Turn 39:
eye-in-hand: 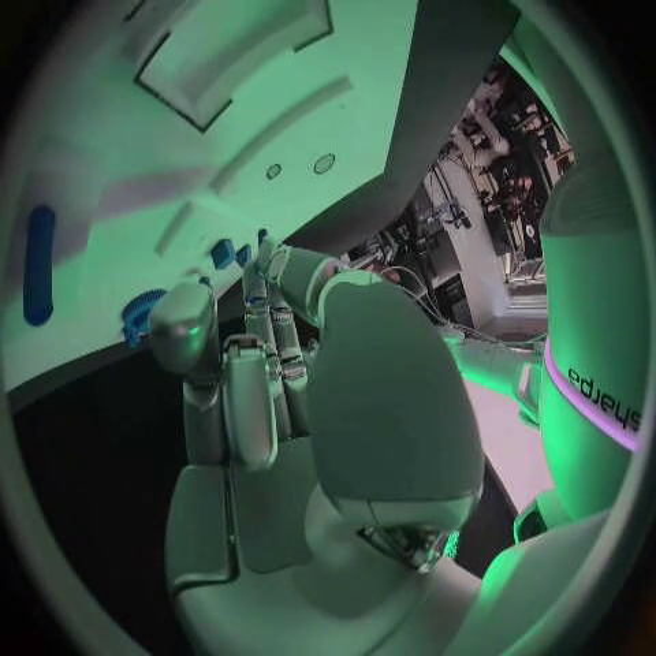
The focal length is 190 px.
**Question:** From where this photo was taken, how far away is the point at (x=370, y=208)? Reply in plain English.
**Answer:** The z-distance from the camera to the point at (x=370, y=208) is 34.4 centimeters.

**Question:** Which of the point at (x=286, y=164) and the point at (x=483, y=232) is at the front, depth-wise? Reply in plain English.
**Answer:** For the point at (x=286, y=164) versus the point at (x=483, y=232), closer to the camera is the point at (x=286, y=164).

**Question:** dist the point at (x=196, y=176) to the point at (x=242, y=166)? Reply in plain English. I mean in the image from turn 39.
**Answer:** From the point at (x=196, y=176) to the point at (x=242, y=166) it is 3.1 centimeters.

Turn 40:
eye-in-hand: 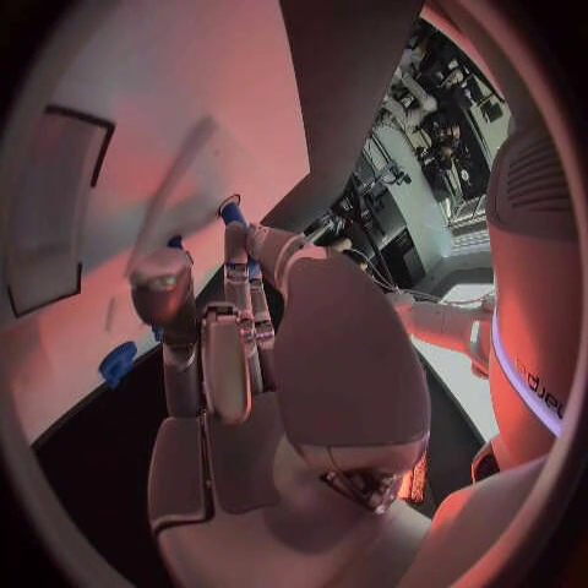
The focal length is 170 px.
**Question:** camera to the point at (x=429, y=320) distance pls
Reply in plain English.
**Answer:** As far as I can tell, the point at (x=429, y=320) is 33.0 centimeters from the camera.

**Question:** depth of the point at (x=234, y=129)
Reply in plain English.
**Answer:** From the viewpoint of this photo, the point at (x=234, y=129) is 7.2 centimeters away.

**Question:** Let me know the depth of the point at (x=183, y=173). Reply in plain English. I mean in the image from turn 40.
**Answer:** The distance from the camera to the point at (x=183, y=173) is 6.6 centimeters.

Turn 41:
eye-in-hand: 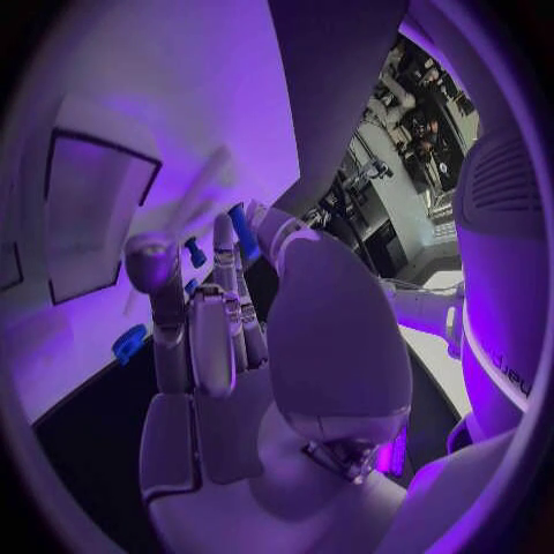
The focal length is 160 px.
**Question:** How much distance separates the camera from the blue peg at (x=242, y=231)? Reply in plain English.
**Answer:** The distance from the camera to the blue peg at (x=242, y=231) comes out to 13.6 centimeters.

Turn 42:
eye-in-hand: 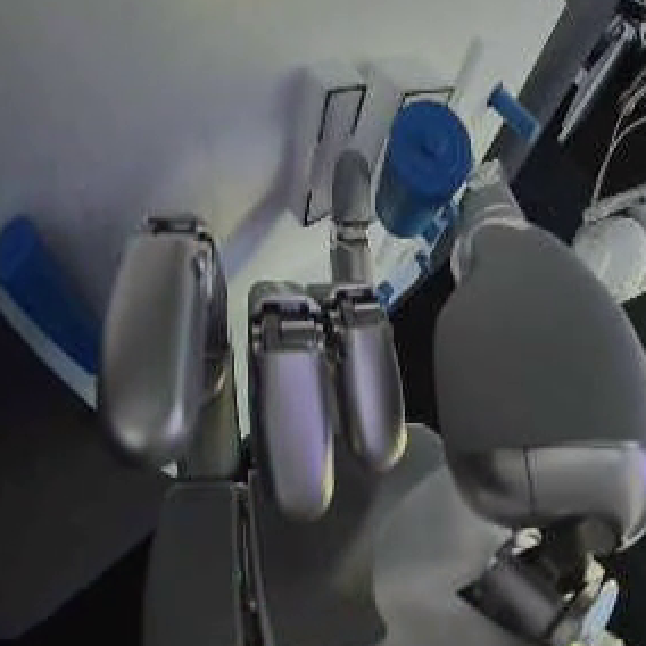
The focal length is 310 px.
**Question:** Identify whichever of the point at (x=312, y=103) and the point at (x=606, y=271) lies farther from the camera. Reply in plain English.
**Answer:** Of the point at (x=312, y=103) and the point at (x=606, y=271), the more distant from the viewpoint is the point at (x=606, y=271).

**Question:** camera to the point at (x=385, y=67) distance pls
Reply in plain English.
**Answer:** The distance from the camera to the point at (x=385, y=67) is 10.1 centimeters.

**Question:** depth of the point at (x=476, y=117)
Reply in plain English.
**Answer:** The point at (x=476, y=117) sits 18.5 centimeters from the camera.

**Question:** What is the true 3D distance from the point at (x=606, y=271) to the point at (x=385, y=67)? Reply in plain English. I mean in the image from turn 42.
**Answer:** A straight line from the point at (x=606, y=271) to the point at (x=385, y=67) would be 30.9 centimeters long.

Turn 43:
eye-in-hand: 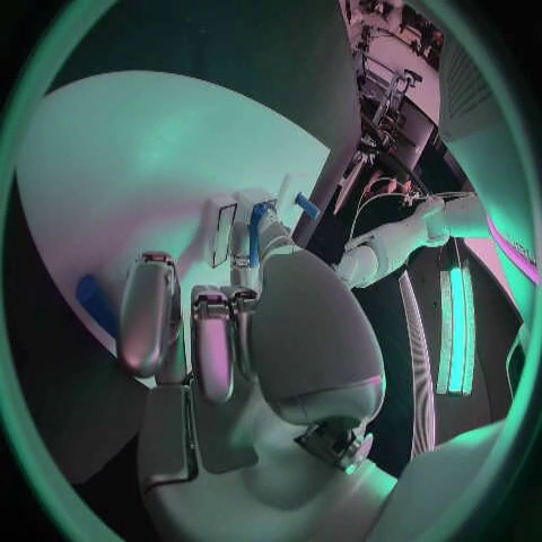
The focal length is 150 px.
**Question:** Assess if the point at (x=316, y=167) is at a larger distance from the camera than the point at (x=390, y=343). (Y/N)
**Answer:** N.

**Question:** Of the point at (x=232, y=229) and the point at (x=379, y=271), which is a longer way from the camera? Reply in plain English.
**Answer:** Measured from the camera, the farther of the point at (x=232, y=229) and the point at (x=379, y=271) is the point at (x=379, y=271).

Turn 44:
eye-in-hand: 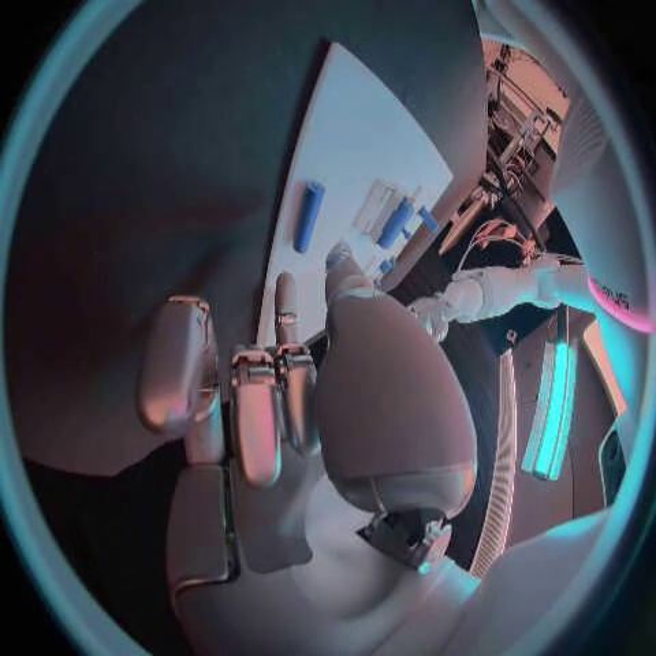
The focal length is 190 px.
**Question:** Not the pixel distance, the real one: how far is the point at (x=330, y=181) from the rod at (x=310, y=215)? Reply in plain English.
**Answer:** The direct distance between the point at (x=330, y=181) and the rod at (x=310, y=215) works out to 3.2 centimeters.

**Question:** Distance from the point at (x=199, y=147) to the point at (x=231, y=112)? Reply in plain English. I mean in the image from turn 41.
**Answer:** The distance of the point at (x=231, y=112) from the point at (x=199, y=147) is about 2.2 centimeters.

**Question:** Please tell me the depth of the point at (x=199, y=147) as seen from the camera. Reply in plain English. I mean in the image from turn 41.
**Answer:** The range from the camera to the point at (x=199, y=147) is 6.6 centimeters.

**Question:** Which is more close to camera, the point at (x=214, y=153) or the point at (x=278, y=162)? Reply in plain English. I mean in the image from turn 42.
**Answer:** Comparing the point at (x=214, y=153) and the point at (x=278, y=162), the smaller distance from the camera belongs to the point at (x=214, y=153).

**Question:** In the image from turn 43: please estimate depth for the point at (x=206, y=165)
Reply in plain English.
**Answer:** Measured from the camera, the point at (x=206, y=165) is 8.8 centimeters away.

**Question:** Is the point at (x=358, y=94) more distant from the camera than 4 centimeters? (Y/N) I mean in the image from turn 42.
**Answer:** Y.

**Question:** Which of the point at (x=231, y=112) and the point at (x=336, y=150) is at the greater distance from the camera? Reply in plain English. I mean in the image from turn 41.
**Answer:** Ranking the point at (x=231, y=112) and the point at (x=336, y=150) by depth, the farther comes out as the point at (x=336, y=150).

